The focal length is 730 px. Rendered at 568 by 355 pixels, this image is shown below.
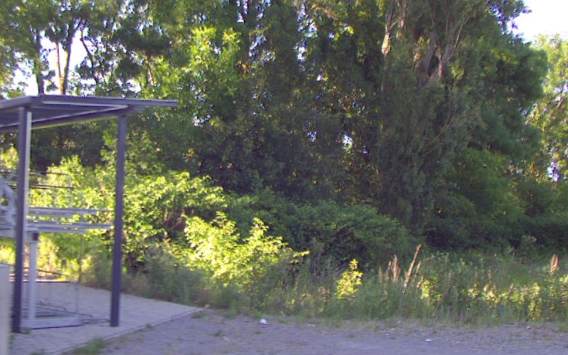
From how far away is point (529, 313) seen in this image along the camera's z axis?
15746mm

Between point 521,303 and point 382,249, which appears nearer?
point 521,303

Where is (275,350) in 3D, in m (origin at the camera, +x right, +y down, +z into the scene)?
(-0.10, 2.05, 8.96)

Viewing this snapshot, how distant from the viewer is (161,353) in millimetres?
8171

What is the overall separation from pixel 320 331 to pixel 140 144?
666 inches

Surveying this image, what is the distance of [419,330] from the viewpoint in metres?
11.7

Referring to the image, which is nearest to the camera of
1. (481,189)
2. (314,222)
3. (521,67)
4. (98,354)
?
(98,354)

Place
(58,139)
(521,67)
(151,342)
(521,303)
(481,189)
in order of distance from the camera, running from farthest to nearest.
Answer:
1. (521,67)
2. (481,189)
3. (58,139)
4. (521,303)
5. (151,342)

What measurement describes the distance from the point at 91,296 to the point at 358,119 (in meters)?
35.5

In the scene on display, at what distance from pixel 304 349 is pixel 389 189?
29.3 metres

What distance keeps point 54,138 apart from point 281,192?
10859 millimetres

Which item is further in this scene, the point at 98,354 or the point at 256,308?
the point at 256,308

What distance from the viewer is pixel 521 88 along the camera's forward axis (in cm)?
5500

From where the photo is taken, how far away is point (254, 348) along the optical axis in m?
8.99

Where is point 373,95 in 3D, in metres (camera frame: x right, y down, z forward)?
(5.09, -4.62, 45.24)

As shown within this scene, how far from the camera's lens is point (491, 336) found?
11.5m

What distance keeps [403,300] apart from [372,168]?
3265 centimetres

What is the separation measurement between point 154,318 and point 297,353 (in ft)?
8.88

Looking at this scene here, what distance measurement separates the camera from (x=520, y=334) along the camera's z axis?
11919mm

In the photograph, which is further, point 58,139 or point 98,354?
point 58,139

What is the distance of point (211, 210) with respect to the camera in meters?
24.2

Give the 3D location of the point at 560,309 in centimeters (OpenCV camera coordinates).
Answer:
(567, 270, 1626)

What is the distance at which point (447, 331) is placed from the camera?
11739 mm
